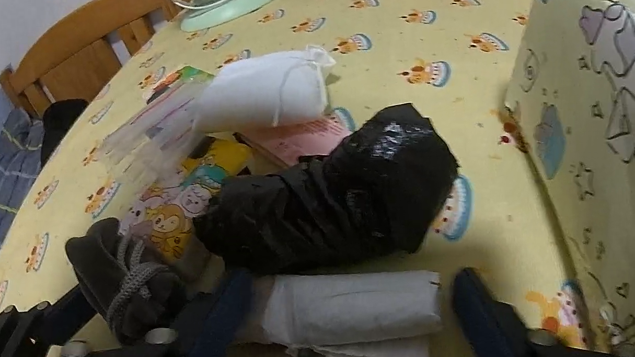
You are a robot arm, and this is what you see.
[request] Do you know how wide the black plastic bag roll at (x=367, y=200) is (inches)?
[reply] 1.8 inches
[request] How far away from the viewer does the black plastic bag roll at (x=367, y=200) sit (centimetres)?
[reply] 12.0 centimetres
